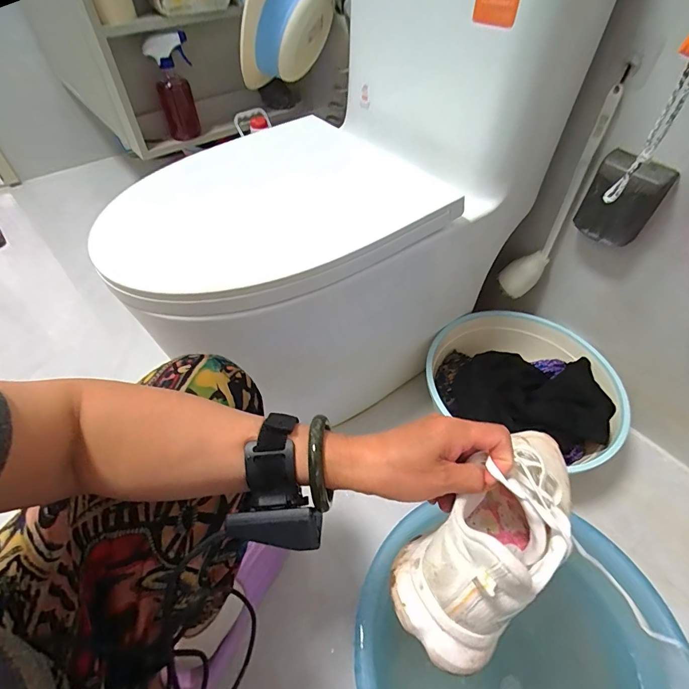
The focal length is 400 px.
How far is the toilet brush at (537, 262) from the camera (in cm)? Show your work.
Edges: (624, 85), (502, 290)
Actual span across the view ≈ 42.0 cm
Span in pixels = sqrt((624 - 502)^2 + (290 - 85)^2) = 239 px
Depth = focal length * actual span / span in pixels = 400 * 42.0 / 239 = 70.3 cm
